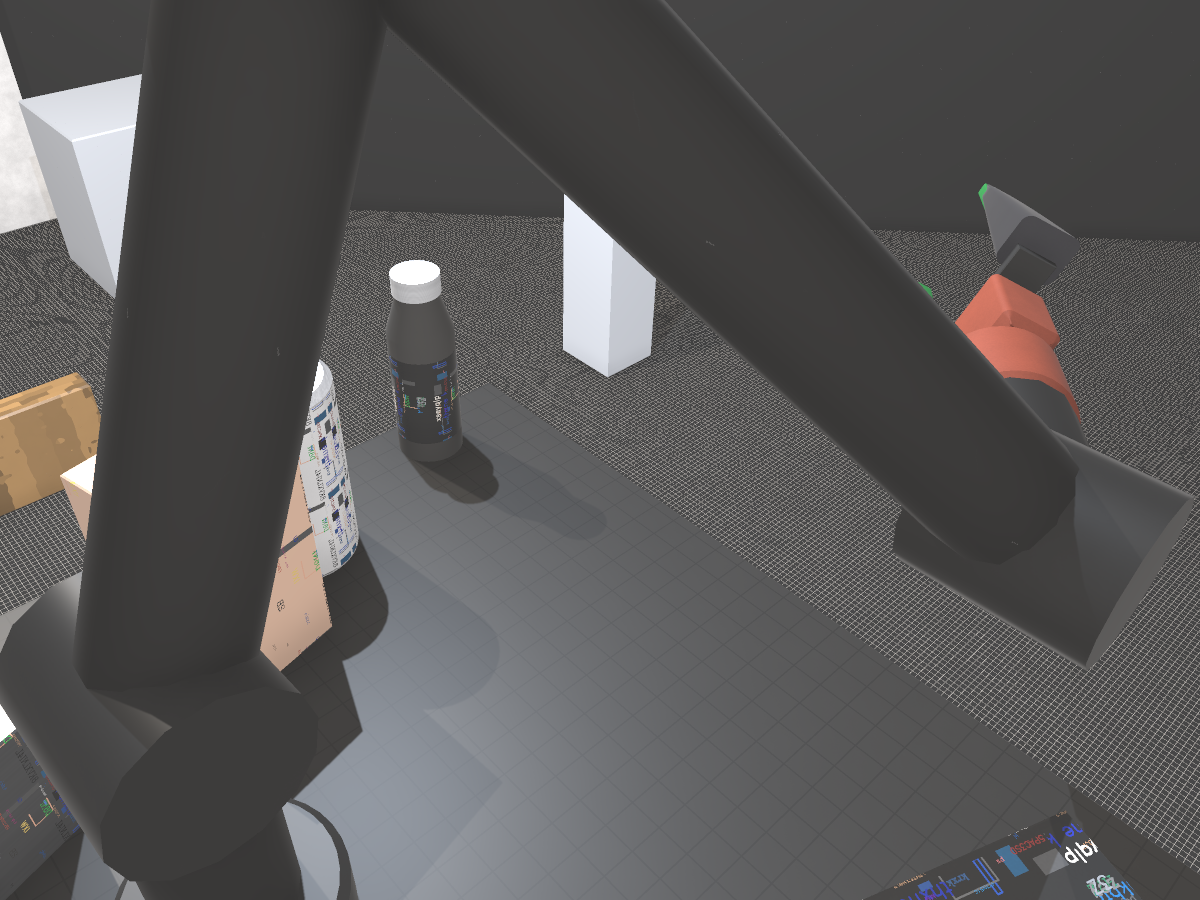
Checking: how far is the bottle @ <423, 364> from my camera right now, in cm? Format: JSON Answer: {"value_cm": 61.8}
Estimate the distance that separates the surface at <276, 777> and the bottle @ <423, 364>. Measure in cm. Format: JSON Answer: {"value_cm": 33.3}
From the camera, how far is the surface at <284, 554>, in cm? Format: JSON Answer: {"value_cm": 49.5}
